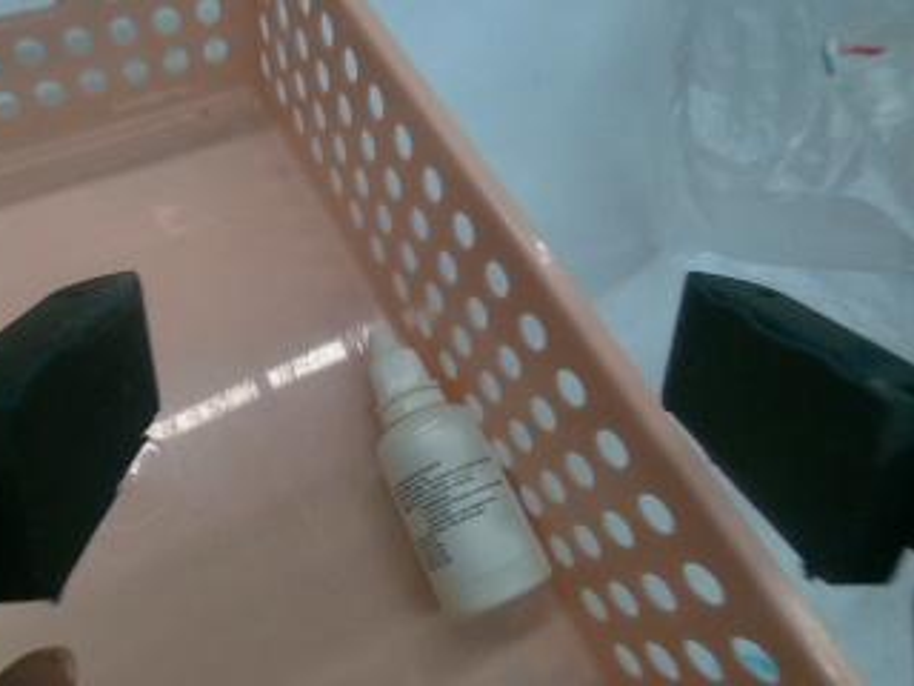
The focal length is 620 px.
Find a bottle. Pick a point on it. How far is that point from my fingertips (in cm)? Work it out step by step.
Where the fingertips would meet: pixel (408, 316), depth ≈ 10.8 cm
Bottle: pixel (461, 501), depth ≈ 15.6 cm
Ahead = object depth − fingertip depth = 15.6 − 10.8 = 4.8 cm
Right of the fingertips ≈ 1.6 cm
Down from the fingertips ≈ 4.4 cm
Total distance = √(ahead² + right² + down²) = √(4.8² + 1.6² + 4.4²) = 6.7 cm
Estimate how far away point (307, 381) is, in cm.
19.8
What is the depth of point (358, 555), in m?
0.178
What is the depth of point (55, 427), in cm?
7.0
